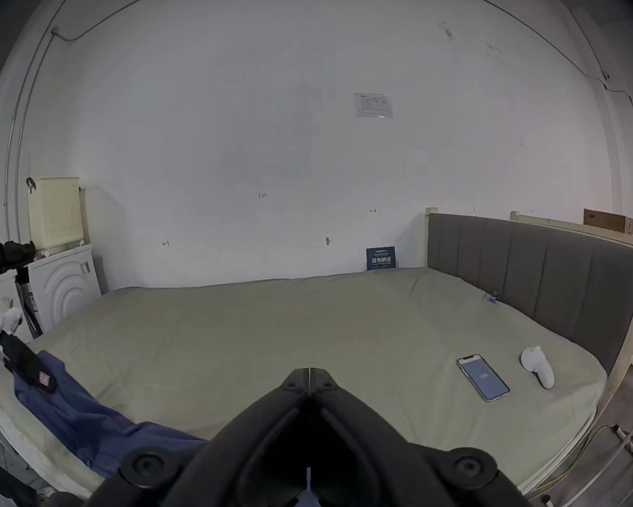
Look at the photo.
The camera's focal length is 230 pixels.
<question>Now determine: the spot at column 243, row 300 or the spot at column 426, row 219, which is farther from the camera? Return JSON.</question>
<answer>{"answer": "spot at column 426, row 219"}</answer>
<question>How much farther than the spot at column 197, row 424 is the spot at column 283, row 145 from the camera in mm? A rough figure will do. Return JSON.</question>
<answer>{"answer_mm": 869}</answer>
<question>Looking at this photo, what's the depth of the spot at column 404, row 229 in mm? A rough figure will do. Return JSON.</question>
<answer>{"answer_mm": 1325}</answer>
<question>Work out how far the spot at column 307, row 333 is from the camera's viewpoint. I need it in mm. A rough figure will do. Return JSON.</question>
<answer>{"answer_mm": 669}</answer>
